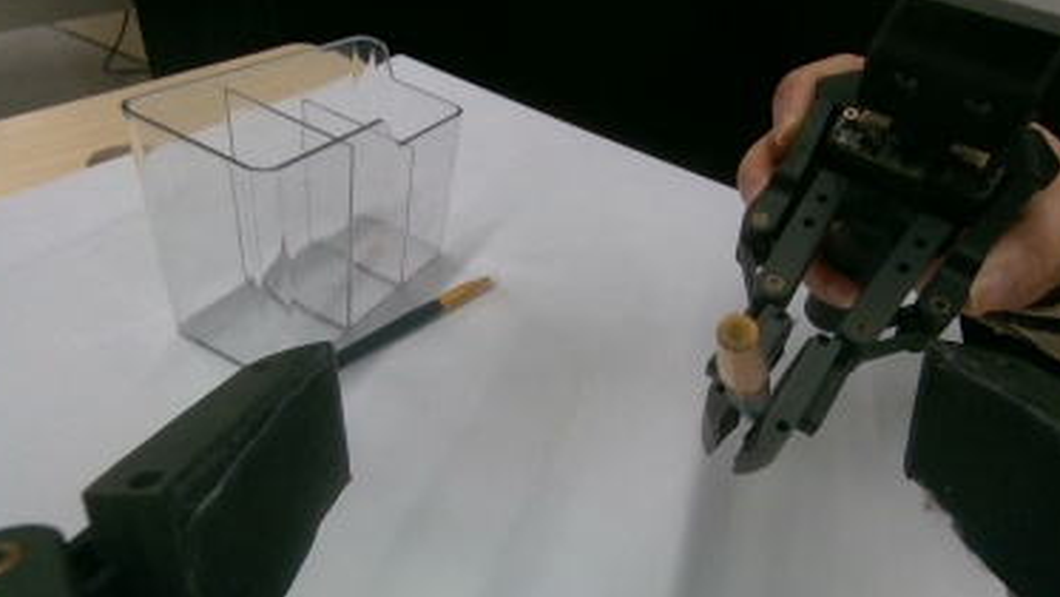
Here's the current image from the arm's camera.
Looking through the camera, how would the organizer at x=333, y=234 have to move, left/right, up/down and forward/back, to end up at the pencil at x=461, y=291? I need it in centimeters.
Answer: Right: 3.6 centimetres, then down: 1.8 centimetres, then forward: 8.0 centimetres.
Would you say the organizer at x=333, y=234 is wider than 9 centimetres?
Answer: Yes.
